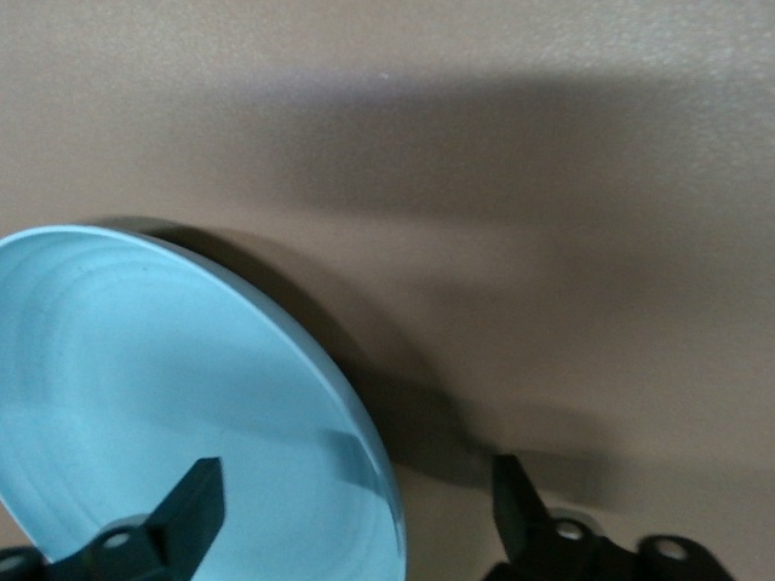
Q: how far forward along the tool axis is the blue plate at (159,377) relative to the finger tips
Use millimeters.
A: 25 millimeters
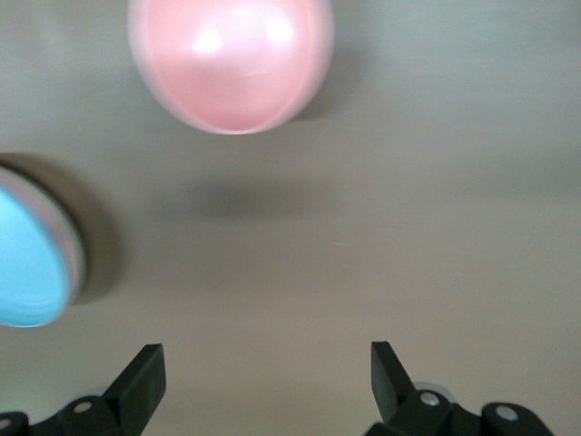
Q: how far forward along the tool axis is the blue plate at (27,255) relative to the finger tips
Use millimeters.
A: 230 millimeters
